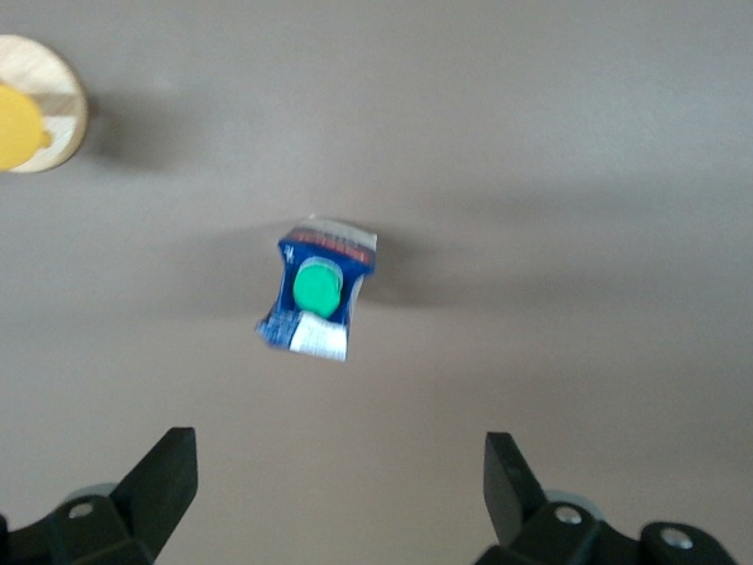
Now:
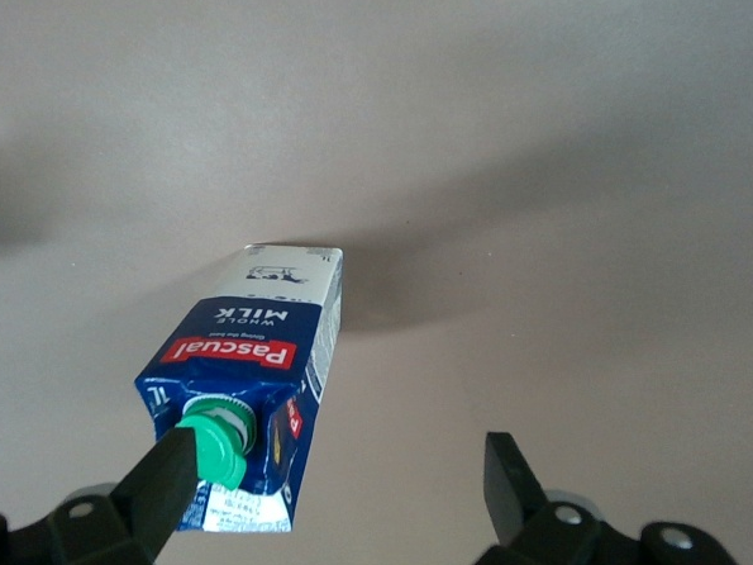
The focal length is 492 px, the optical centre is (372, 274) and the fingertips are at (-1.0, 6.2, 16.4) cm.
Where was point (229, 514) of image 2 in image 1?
[309, 340]
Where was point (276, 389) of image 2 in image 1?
[358, 270]
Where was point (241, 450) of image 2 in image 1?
[337, 291]
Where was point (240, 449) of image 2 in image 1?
[337, 291]
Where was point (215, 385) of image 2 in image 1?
[326, 256]
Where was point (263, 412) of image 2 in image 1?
[349, 279]
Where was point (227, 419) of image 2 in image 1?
[333, 271]
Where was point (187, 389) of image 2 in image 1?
[310, 252]
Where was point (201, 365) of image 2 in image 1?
[316, 247]
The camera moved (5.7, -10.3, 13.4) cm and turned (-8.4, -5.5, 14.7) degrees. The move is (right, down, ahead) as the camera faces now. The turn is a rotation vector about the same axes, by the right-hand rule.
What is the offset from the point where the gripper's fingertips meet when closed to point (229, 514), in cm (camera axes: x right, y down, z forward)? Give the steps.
In image 1: (309, 340)
Lens distortion: small
Without the rotation = (309, 340) rotated by (8.4, 5.5, -14.7) degrees = (366, 276)
Parallax in y = 276 - 514 = -238 px
Pixels from centre = 276 - 274 = 2 px
Depth = (focal length * move down - pixels from centre * move ahead) / parallax = (492 * (-10.3) - 2 * 13.4) / (-238) = (-5067.6 - 26.8) / (-238) = -5094.4 / (-238) = 21.4 cm
Right of the camera ≈ -6.3 cm
Down from the camera ≈ 10.6 cm
Offset = (right, down, depth) - fingertips = (-6.3, 10.6, 21.4) - (-1.0, 6.2, 16.4) = (-5.3, 4.4, 5.0) cm
If I closed now, would that point be between the fingertips? no
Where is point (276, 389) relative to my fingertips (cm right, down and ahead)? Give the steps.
In image 1: (358, 270)
Lens distortion: small
Without the rotation = (358, 270) rotated by (8.4, 5.5, -14.7) degrees = (395, 196)
Parallax in y = 196 - 389 = -193 px
Pixels from centre = 196 - 274 = -78 px
Depth = (focal length * move down - pixels from centre * move ahead) / parallax = (492 * (-10.3) - (-78) * 13.4) / (-193) = (-5067.6 - (-1045.2)) / (-193) = -4022.4 / (-193) = 20.8 cm
Right of the camera = (x - centre x) * depth / focal length = (276 - 372) * 20.8 / 492 = -4.1 cm
Down from the camera = (y - centre y) * depth / focal length = (389 - 274) * 20.8 / 492 = 4.9 cm
Offset = (right, down, depth) - fingertips = (-4.1, 4.9, 20.8) - (-1.0, 6.2, 16.4) = (-3.1, -1.3, 4.4) cm
If I closed now, would that point be between the fingertips? no
